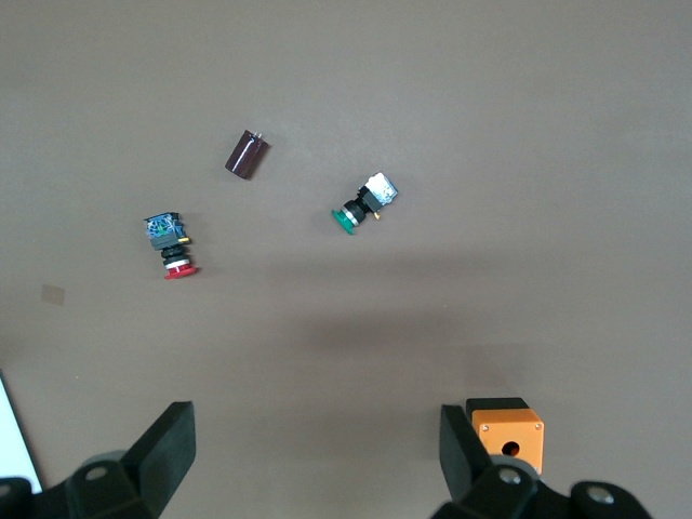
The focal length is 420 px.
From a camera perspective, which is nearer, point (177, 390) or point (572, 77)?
point (572, 77)

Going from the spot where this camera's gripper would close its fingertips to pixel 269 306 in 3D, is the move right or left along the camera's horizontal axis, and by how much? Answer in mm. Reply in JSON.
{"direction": "left", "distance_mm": 91}

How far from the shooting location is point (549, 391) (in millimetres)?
556

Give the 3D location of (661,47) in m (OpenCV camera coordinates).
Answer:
(0.367, -0.252, 0.488)

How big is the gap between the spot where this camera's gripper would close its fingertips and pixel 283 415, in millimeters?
435

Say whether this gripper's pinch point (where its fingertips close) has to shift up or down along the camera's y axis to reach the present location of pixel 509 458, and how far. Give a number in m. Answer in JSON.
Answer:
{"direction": "down", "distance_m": 0.175}

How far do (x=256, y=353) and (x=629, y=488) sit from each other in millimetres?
549

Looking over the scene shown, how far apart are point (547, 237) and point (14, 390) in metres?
0.734

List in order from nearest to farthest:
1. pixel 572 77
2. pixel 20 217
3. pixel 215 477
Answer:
pixel 572 77
pixel 20 217
pixel 215 477

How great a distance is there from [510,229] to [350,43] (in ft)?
0.974

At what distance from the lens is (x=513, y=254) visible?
52.8cm

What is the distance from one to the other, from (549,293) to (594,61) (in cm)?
28.4

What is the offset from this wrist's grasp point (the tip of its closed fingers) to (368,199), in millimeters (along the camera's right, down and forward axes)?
(33, -132, 327)

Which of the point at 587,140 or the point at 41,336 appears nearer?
the point at 587,140

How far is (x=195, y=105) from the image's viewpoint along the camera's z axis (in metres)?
0.502

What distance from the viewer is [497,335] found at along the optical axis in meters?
0.545

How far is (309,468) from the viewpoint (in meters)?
0.577

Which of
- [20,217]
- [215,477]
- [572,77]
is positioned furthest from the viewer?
[215,477]

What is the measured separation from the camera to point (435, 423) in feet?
1.851

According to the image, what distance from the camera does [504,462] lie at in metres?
0.507

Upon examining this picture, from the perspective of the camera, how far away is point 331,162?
1.678 feet

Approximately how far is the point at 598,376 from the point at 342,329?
1.140ft

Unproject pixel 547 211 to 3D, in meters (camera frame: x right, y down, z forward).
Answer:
(0.248, -0.062, 0.519)

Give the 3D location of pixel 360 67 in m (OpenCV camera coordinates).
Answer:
(0.014, -0.229, 0.494)

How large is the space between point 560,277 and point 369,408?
0.302 metres

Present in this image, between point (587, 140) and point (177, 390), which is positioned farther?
point (177, 390)

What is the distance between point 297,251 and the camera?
53.0 centimetres
